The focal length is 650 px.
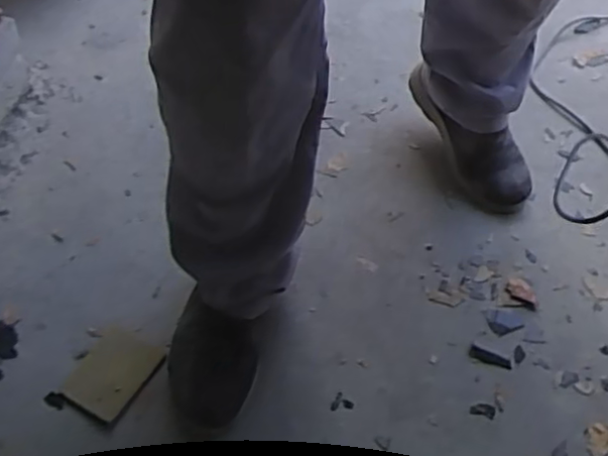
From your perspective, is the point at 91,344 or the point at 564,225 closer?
the point at 91,344

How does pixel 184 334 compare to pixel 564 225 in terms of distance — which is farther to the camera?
pixel 564 225

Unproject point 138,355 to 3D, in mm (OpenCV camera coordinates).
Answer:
(-199, 153, 781)

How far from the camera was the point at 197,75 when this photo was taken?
47.6 cm

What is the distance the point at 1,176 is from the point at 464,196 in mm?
661

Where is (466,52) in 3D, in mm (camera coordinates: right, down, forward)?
(206, -222, 824)

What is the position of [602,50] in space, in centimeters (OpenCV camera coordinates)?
(54.3, -32.2, 118.1)

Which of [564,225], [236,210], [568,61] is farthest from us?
[568,61]

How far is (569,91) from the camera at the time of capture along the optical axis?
1099mm

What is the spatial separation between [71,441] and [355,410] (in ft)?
1.05

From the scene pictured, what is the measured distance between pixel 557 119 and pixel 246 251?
2.181ft

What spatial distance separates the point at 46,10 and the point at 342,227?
24.33 inches

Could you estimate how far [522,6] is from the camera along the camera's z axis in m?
0.69

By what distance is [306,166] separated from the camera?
2.186 feet

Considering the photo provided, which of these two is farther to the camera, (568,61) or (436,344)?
(568,61)

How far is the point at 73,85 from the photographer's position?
3.332 ft

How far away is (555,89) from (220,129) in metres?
0.77

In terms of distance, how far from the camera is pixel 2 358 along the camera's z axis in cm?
77.5

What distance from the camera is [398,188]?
0.96 m

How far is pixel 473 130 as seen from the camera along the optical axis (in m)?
0.90

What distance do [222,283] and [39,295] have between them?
0.27m

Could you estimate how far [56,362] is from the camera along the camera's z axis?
77.3cm

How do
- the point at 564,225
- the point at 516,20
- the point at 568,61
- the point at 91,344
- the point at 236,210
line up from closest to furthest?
the point at 236,210
the point at 516,20
the point at 91,344
the point at 564,225
the point at 568,61
